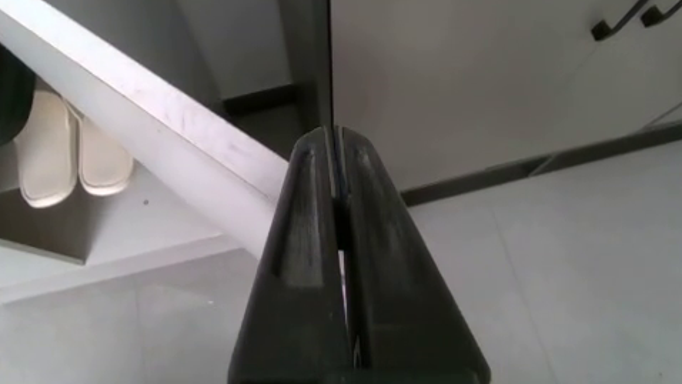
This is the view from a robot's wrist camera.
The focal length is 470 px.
Input: Estimate how far from the lens the point at (97,166) is. In mm, please.
Output: 600
Input: Estimate how far from the lens the point at (514,301) is. In mm, please.
Output: 988
Input: Estimate how far from the lens the point at (127,309) is. In mm, please.
Output: 961
Input: Estimate how far from the lens the point at (206,359) is. In mm, please.
Output: 951
Input: Estimate how far from the lens the point at (522,323) is. In mm, please.
Output: 980
Input: Estimate how far from the lens the point at (67,283) is. In mm, please.
Output: 935
Input: The point at (237,162) is how far from the camera, in mm?
Output: 138
Input: How far is the point at (514,301) to the point at (67,283), in mm?
Output: 915
